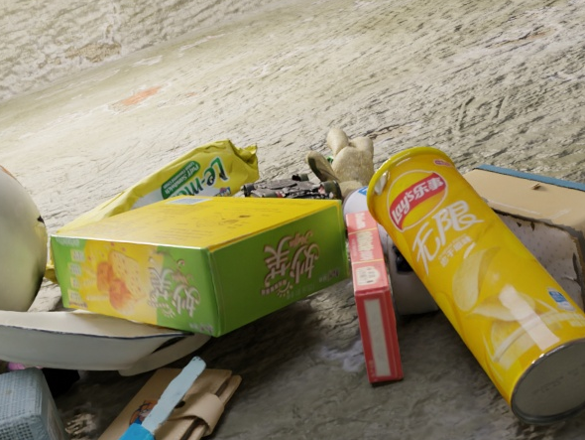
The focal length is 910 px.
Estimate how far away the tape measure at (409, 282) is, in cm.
71.4
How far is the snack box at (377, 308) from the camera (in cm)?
69.6
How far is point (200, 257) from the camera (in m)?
0.729
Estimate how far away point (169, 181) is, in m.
0.980
